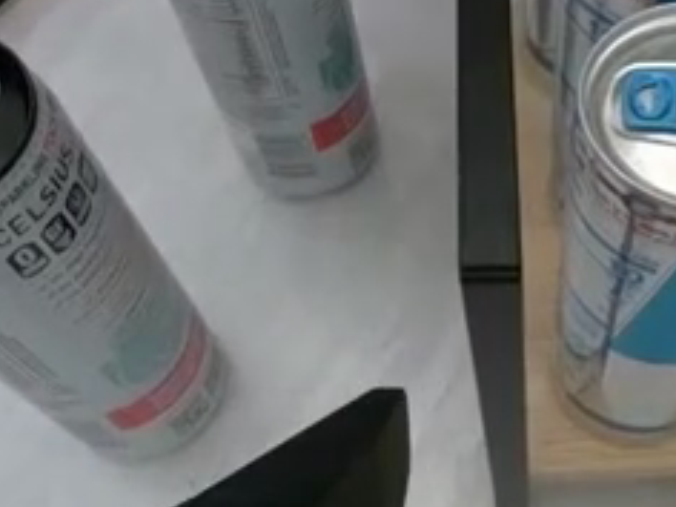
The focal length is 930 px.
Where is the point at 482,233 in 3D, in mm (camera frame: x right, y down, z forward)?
(26, -4, 164)

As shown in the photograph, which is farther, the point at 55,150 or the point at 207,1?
the point at 207,1

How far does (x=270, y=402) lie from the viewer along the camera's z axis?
0.351m

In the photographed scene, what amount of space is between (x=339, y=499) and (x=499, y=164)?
0.101 metres

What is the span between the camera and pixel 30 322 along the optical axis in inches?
9.81

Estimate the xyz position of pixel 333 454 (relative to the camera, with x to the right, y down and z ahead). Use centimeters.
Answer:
(0.0, 1.8, 8.7)

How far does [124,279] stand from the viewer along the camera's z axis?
0.265 metres

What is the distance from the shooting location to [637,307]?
0.197 meters

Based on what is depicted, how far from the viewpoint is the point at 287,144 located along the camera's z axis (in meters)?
0.358

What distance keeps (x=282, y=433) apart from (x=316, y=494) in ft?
0.886

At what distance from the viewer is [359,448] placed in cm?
8.8

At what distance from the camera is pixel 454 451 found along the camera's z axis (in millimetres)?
329

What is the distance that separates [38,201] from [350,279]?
163 millimetres

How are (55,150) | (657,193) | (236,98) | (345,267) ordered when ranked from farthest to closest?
(345,267) > (236,98) > (55,150) > (657,193)

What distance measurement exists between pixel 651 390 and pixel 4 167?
0.524ft

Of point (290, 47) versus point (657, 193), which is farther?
point (290, 47)

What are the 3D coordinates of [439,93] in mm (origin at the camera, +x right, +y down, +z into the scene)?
(46, -71, 411)

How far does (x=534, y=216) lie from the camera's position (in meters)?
0.315

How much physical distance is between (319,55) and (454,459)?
0.484ft

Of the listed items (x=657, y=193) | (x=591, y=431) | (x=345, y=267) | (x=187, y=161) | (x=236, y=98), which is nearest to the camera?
(x=657, y=193)

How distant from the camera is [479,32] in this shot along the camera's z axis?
18.7 cm

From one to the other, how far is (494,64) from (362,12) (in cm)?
26.8

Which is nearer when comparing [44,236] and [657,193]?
[657,193]
